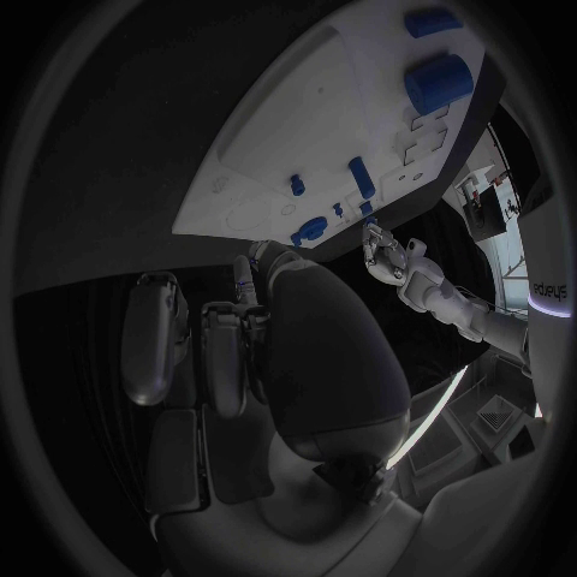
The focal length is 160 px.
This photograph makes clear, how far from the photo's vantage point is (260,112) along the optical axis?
8.0 centimetres

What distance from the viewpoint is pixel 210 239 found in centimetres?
23.4

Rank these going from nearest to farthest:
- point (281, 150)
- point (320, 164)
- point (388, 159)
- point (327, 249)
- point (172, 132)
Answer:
1. point (172, 132)
2. point (281, 150)
3. point (320, 164)
4. point (388, 159)
5. point (327, 249)

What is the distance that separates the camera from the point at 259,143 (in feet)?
0.334

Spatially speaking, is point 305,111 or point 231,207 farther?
point 231,207

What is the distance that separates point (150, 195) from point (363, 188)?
218 millimetres

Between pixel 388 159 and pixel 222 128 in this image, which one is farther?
pixel 388 159

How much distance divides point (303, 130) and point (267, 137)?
29mm

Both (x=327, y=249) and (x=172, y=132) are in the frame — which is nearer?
(x=172, y=132)

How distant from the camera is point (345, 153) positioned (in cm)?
13.6

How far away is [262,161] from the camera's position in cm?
11.9

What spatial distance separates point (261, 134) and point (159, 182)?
3.93 inches

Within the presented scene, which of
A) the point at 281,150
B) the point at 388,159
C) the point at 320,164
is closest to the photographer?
the point at 281,150

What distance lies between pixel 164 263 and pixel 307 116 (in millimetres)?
272

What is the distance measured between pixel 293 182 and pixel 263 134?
0.058 meters

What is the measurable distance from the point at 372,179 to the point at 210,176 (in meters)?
0.240

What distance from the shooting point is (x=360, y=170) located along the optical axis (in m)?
0.146

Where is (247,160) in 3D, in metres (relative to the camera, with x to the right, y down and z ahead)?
(-0.031, -0.082, 0.112)

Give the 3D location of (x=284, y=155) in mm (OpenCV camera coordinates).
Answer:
(-1, -91, 121)

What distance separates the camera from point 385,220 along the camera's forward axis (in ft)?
1.556

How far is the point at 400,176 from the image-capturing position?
0.212m

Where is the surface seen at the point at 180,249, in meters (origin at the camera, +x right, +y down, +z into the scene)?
(-0.165, -0.049, 0.220)

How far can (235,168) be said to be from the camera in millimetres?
115
